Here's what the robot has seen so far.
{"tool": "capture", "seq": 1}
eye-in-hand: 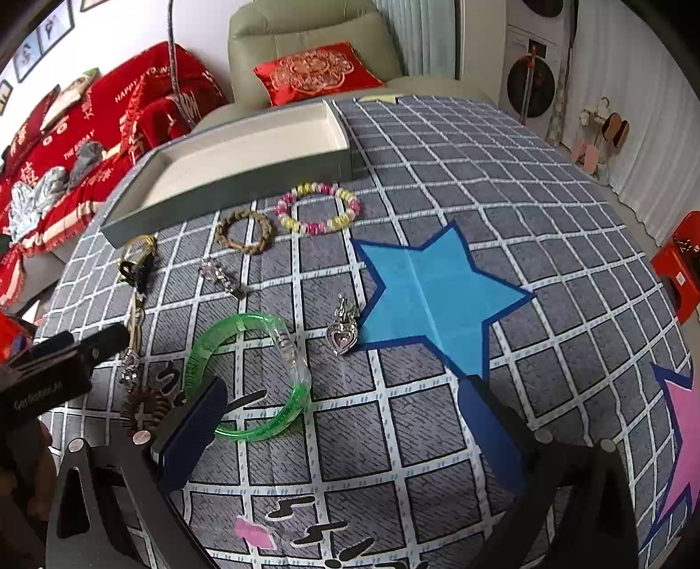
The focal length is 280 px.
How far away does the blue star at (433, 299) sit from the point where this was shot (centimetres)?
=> Approximately 16.6 cm.
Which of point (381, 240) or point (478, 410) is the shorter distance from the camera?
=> Point (478, 410).
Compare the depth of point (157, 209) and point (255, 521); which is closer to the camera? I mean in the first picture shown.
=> Point (255, 521).
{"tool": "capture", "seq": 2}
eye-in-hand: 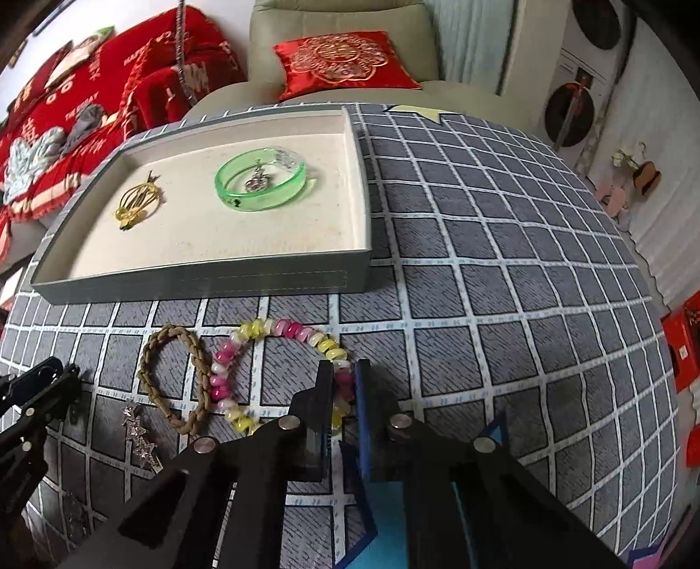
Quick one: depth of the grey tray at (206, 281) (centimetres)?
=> Approximately 13.4 cm.
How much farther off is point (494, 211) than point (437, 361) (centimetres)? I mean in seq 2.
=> Approximately 7.3 cm.
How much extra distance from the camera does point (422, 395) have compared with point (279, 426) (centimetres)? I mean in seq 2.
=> Approximately 5.1 cm.
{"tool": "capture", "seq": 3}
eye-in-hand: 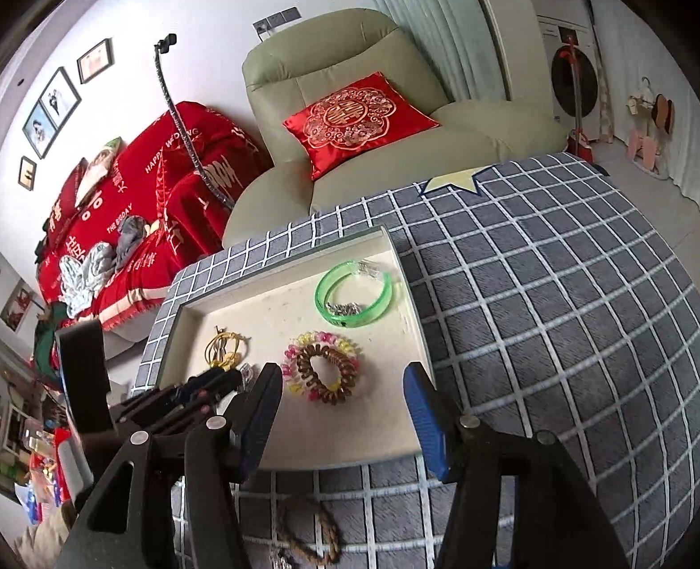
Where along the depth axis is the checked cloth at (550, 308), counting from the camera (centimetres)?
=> Approximately 18.5 cm.
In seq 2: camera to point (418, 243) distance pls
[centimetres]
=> Approximately 17.9 cm.
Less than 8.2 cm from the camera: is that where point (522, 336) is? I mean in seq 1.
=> Nope.
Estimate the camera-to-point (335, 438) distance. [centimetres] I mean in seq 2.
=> Approximately 11.1 cm.
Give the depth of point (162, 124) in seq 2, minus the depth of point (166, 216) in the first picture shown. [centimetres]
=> 36.9 cm.
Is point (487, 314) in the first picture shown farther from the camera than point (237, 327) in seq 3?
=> Nope.
